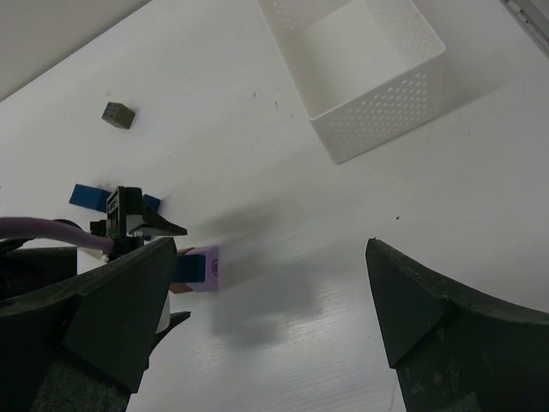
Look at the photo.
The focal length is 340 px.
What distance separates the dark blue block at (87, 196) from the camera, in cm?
46.1 cm.
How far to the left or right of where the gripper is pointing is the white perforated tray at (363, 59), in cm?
Right by 9.9 cm.
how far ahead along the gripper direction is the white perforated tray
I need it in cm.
30.1 cm.
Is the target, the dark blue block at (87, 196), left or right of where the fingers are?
Left.
